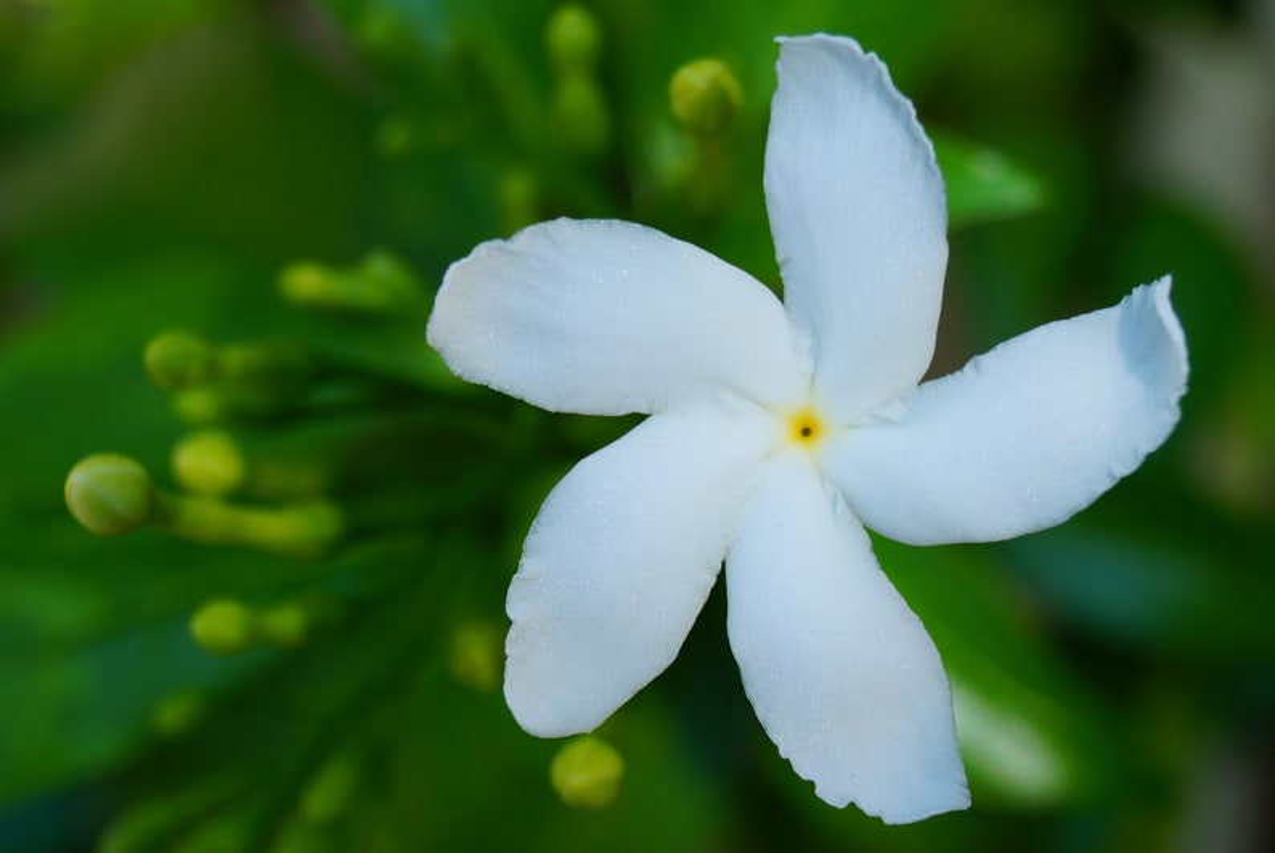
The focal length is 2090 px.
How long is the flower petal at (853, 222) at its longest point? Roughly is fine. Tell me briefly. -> My estimate is 2 cm.
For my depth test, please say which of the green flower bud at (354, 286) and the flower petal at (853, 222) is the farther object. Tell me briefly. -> the green flower bud
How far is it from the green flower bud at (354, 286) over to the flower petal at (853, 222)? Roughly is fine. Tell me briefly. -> Estimated: 4 cm.
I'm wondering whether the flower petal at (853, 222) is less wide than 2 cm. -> yes
